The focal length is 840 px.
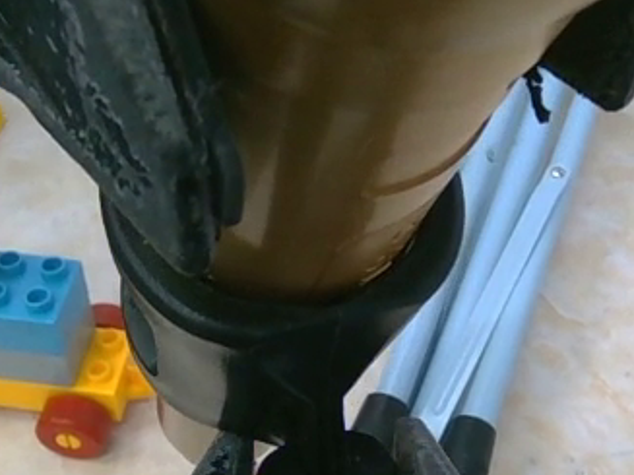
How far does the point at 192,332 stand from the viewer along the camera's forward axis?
4.09 inches

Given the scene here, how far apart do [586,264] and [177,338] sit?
351mm

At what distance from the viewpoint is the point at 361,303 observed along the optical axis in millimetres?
106

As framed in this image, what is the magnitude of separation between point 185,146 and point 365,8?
0.052ft

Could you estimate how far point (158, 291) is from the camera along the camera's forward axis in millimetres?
104

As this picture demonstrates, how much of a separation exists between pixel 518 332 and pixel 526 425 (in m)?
0.05

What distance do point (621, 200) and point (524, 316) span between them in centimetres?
16.3

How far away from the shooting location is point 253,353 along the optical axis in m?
0.11

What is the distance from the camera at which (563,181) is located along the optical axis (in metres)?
0.37

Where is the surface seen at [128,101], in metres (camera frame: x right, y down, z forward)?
(-0.012, -0.009, 0.056)

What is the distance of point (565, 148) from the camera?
1.274 feet

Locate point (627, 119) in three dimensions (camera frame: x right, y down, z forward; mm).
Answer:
(190, -72, 512)

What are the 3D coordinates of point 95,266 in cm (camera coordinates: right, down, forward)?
(-10.5, 1.5, 40.6)

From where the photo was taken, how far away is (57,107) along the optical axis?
70 millimetres

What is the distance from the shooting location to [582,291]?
16.06 inches

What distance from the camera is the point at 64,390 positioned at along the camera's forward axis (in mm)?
323

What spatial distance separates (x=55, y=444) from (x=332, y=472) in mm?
232
